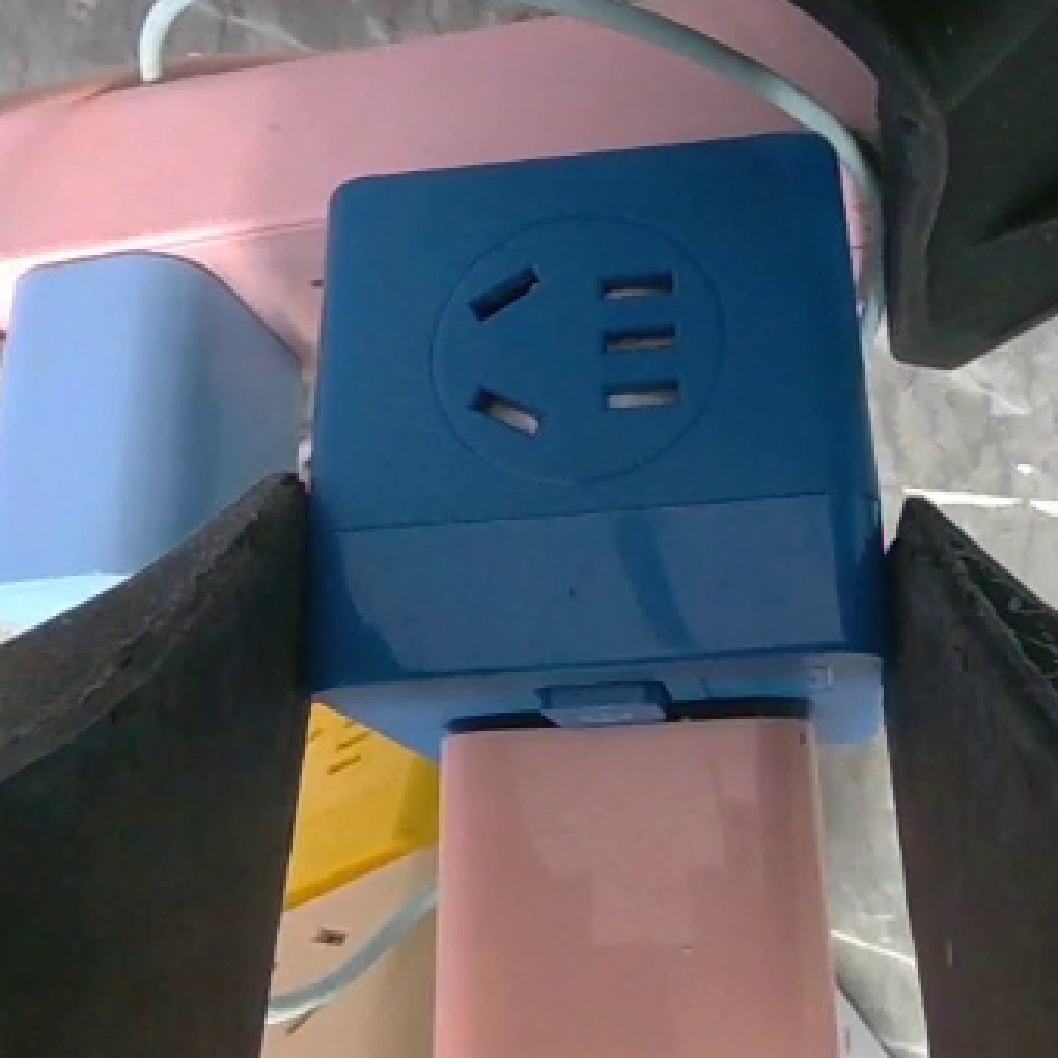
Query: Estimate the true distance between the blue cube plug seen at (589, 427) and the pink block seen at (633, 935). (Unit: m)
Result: 0.050m.
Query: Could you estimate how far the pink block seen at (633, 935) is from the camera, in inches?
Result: 5.2in.
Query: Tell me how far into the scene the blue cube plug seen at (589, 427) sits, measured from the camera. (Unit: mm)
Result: 136mm.
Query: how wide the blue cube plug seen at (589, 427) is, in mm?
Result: 57mm.
